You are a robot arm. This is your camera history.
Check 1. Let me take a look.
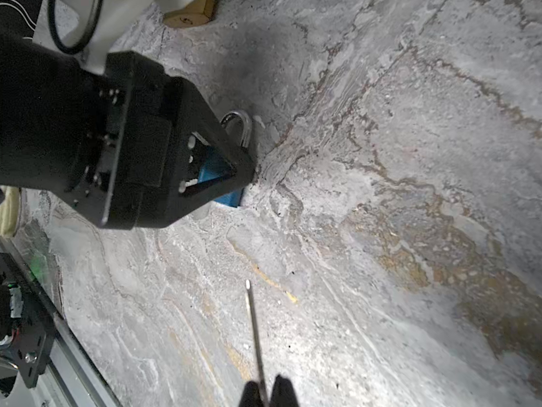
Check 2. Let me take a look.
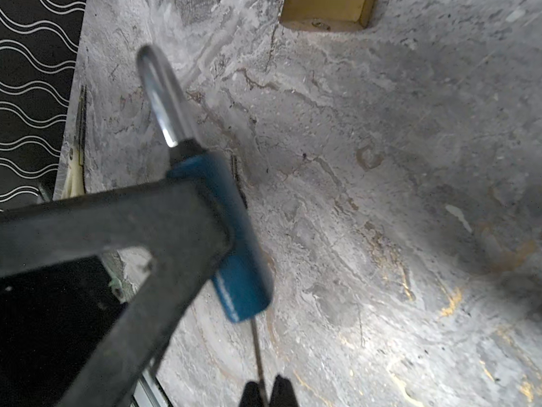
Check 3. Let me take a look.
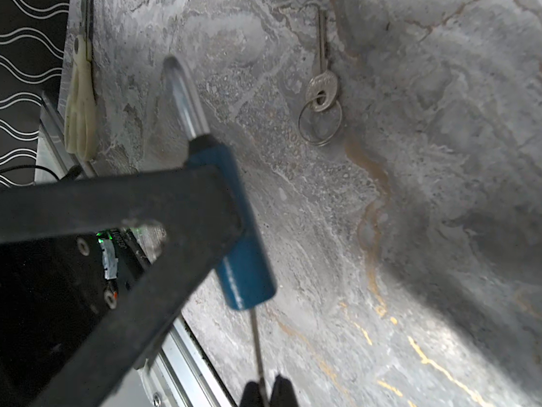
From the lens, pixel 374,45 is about 0.140m away.
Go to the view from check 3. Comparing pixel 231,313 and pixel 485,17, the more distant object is pixel 231,313.
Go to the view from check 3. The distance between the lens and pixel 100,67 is 0.335m.
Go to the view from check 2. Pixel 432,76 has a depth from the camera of 0.155m.
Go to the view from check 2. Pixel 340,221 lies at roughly 0.183m from the camera.
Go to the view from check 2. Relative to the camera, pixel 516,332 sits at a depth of 0.130m.
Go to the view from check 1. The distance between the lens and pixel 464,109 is 0.153m.
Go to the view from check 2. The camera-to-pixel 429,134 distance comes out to 0.155m.
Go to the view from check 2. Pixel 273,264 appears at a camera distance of 0.213m.
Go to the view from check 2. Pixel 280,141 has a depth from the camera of 0.214m.
